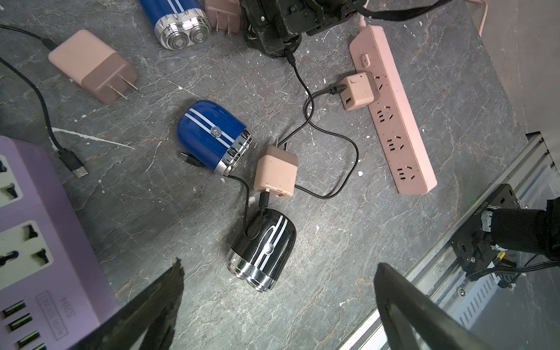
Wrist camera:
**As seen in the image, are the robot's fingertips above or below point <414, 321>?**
above

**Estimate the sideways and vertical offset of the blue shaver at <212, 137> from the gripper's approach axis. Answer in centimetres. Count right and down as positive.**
[-6.4, -2.7]

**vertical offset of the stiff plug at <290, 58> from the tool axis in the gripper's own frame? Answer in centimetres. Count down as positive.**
-9.1

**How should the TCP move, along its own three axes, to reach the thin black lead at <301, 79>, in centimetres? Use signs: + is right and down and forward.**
[3.1, -6.8, 22.6]

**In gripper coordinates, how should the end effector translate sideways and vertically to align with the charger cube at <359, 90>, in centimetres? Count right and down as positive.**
[10.9, -5.5]

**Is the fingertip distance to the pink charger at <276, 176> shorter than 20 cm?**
yes

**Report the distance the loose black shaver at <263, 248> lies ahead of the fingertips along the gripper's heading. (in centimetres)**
7.2

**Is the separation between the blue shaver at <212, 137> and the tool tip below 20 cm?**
yes

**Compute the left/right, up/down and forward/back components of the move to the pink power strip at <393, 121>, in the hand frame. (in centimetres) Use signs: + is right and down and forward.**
[16.0, -1.9, 20.7]

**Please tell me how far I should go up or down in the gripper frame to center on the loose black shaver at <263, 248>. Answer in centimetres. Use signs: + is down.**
6.2

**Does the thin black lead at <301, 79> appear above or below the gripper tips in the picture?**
above

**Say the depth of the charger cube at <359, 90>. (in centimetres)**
26.6

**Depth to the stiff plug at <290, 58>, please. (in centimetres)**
24.4

